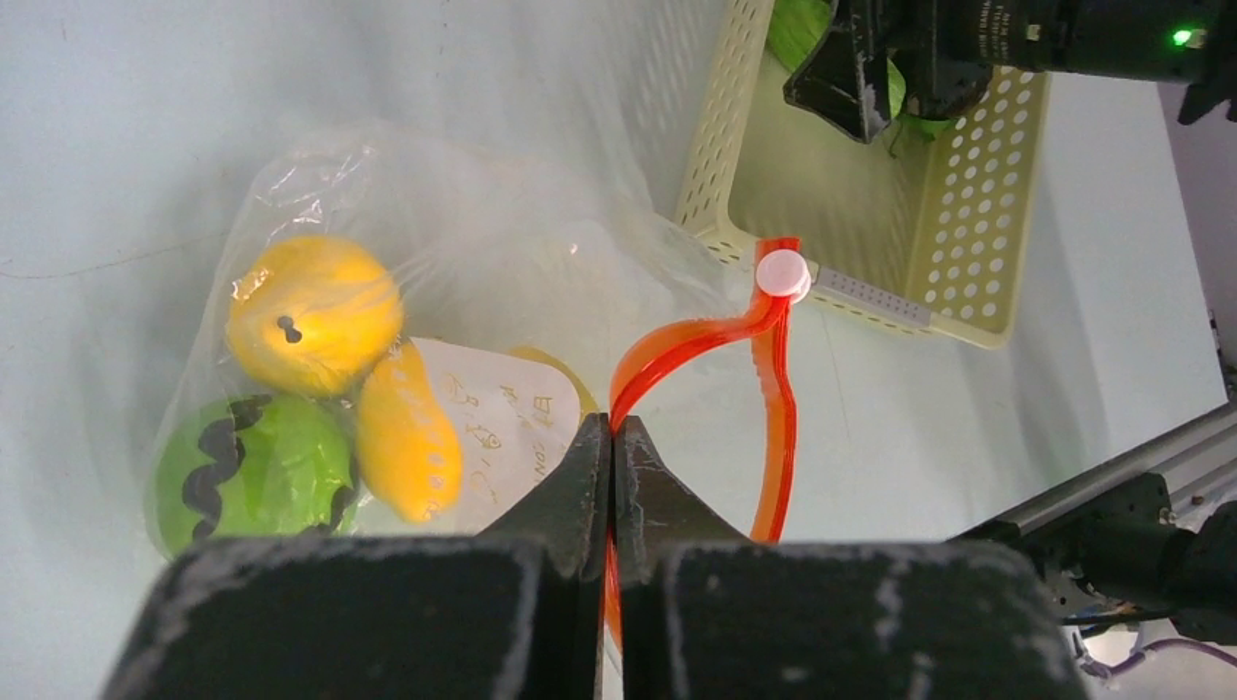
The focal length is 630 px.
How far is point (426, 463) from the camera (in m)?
0.27
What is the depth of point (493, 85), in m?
0.36
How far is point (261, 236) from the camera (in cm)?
31.4
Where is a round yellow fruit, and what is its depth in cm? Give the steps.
Pixel: (315, 312)
Edges: (250, 375), (371, 255)
Span in pixels = sqrt((371 - 250)**2 + (375 - 255)**2) = 170 px
Physical span ~ 7.2 cm
Depth = focal length * physical span / span in pixels = 630 * 7.2 / 170 = 26.7 cm
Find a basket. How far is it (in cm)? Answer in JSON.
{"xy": [903, 210], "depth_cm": 45.6}
